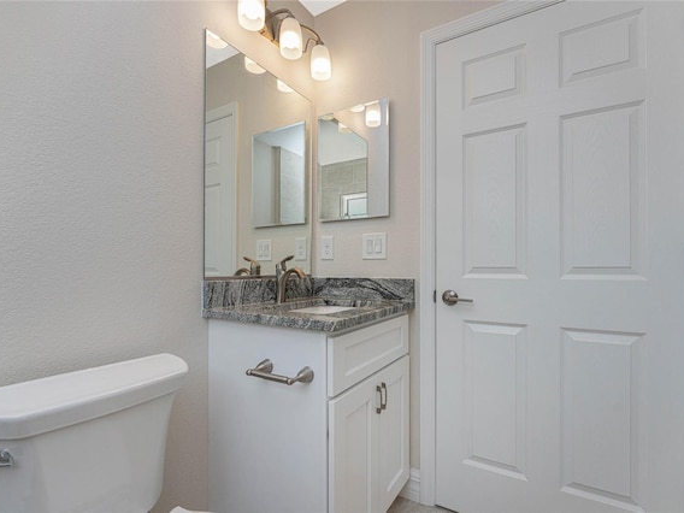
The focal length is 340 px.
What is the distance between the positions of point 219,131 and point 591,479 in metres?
1.91

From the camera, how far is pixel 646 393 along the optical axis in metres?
1.11

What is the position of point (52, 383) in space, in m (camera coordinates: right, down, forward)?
(-0.67, 0.30, 0.81)

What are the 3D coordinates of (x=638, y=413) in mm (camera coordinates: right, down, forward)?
(1022, 540, 1123)

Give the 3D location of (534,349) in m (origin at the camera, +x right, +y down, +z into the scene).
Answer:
(0.75, 0.36, 1.29)

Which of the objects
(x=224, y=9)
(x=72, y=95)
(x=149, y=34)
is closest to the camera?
(x=72, y=95)

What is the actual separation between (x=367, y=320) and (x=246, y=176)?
84 cm

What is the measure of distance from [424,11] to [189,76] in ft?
3.57

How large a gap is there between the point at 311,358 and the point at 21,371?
2.35ft

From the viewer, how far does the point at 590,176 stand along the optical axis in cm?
120

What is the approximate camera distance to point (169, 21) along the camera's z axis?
46.1 inches

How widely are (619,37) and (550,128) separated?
0.36 meters

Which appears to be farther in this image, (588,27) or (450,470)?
(450,470)

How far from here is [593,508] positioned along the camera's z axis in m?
1.18

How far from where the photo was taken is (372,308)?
1.33 metres

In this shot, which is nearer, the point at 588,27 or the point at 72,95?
the point at 72,95

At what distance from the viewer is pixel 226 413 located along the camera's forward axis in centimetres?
123

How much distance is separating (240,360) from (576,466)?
1.29 metres

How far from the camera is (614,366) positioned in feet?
3.82

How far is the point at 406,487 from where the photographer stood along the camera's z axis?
1527 mm

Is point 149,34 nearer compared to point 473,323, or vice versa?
point 149,34

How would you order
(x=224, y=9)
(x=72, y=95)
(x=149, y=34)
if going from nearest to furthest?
(x=72, y=95) → (x=149, y=34) → (x=224, y=9)

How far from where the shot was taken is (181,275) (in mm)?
1201
